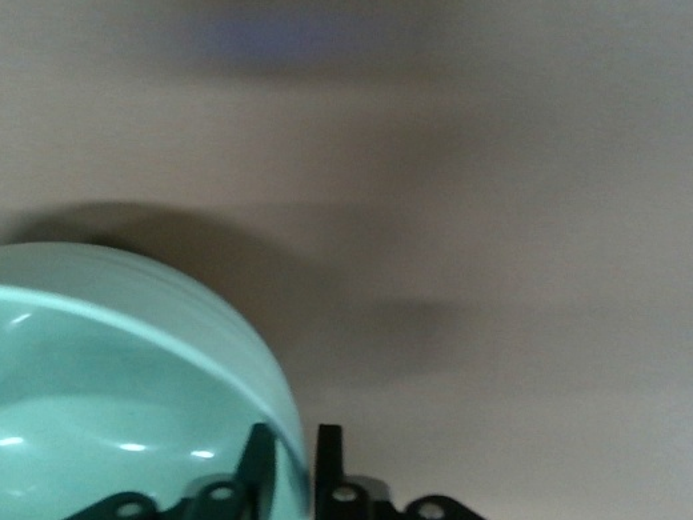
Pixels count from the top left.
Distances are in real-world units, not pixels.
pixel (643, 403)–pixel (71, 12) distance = 22 cm
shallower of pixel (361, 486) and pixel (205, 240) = pixel (361, 486)
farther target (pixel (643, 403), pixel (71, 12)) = pixel (643, 403)
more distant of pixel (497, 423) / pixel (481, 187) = pixel (497, 423)
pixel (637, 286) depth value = 17 cm
